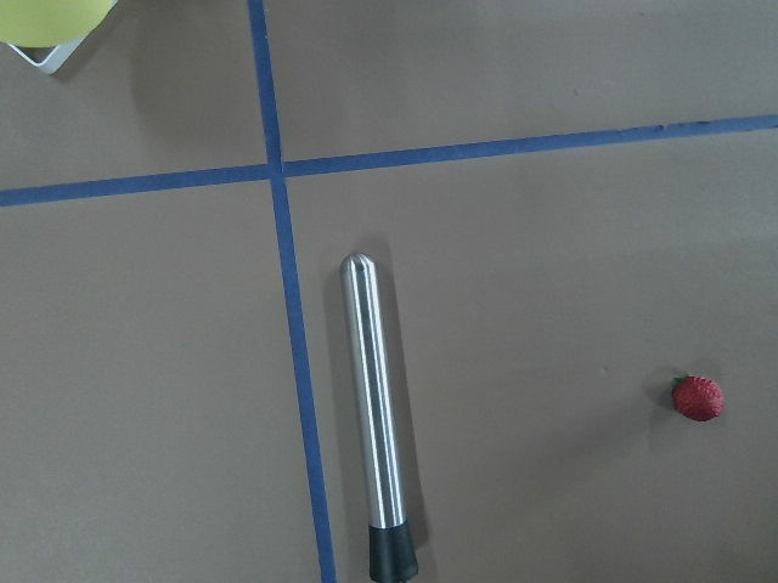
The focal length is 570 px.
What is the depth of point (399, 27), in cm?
36.8
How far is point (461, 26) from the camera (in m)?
0.373
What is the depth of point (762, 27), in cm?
39.7
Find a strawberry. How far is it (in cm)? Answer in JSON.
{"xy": [698, 397], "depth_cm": 37.4}
